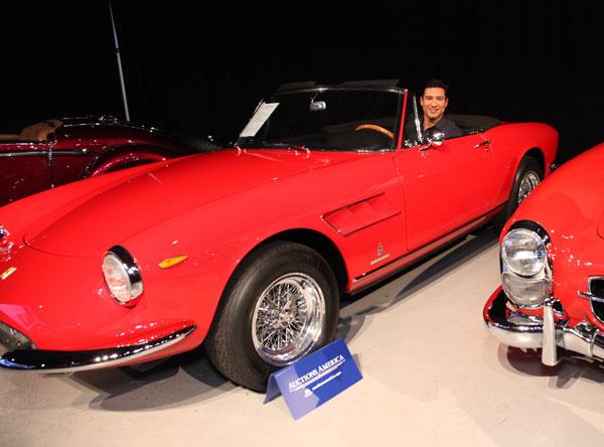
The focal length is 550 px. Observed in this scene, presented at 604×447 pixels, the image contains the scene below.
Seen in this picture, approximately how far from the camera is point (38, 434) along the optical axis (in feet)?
7.43

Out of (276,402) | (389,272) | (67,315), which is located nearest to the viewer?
(67,315)

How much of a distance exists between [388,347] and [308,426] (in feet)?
2.24

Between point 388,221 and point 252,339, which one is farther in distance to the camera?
point 388,221

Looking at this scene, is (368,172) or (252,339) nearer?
(252,339)

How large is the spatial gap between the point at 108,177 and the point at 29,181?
163 cm

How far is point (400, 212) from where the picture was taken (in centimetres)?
277

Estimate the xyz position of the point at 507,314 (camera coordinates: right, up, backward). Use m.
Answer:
(0.82, -0.36, -2.18)

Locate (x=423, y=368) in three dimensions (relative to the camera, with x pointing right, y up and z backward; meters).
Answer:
(0.55, -0.66, -2.49)

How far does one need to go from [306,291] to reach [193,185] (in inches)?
28.9

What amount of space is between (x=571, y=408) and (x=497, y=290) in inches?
20.7

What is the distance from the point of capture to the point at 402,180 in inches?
110

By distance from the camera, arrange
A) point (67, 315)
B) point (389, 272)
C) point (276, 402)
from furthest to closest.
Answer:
1. point (389, 272)
2. point (276, 402)
3. point (67, 315)

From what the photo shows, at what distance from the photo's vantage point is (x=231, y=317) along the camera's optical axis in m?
2.15

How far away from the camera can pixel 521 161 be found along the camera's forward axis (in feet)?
12.6

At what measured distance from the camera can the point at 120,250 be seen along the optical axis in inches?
79.2

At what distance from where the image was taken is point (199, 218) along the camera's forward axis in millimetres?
2168

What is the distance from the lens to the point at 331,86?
3.27 meters

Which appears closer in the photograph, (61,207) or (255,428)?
(255,428)

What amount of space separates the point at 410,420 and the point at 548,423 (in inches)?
20.3

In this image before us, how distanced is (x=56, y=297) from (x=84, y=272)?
13cm

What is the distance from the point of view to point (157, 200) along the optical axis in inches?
97.0

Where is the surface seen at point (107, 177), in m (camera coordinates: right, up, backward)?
(-1.12, 0.26, -3.14)
